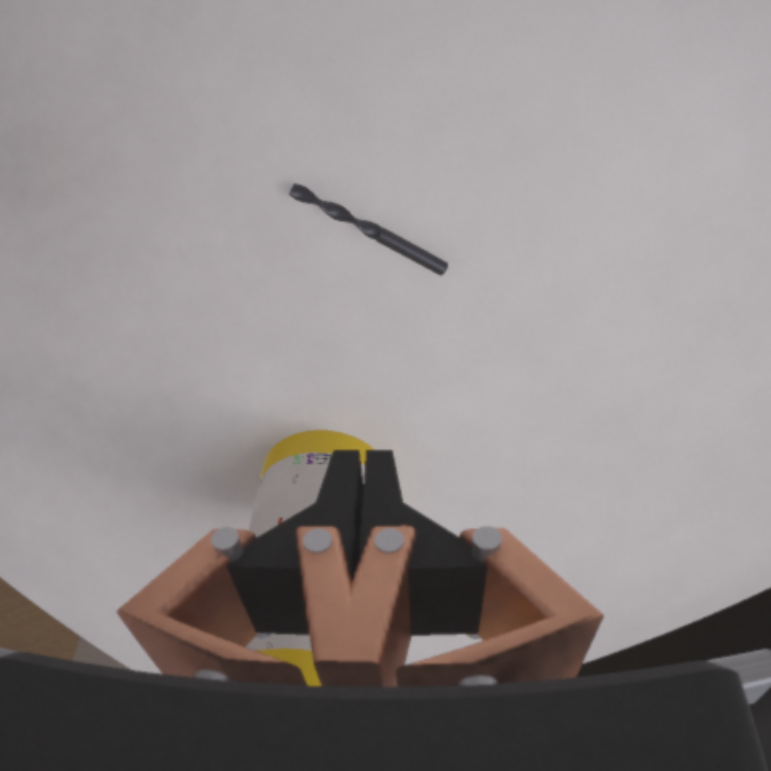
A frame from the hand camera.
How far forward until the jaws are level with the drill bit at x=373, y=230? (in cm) 11.5
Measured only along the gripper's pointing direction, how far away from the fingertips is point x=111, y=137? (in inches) 4.7
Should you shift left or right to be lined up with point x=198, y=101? left
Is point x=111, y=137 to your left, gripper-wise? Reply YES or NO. YES
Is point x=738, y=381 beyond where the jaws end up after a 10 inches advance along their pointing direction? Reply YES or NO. NO
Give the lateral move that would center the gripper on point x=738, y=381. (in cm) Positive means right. 16.2
